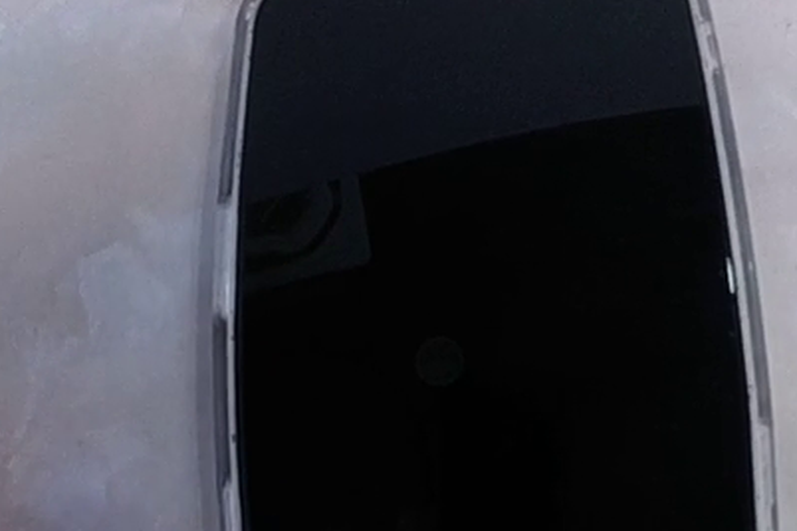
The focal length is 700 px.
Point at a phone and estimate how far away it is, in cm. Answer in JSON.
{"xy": [498, 510], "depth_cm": 9.5}
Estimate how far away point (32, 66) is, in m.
0.11
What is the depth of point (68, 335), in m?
0.10
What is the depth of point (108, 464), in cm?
10.1
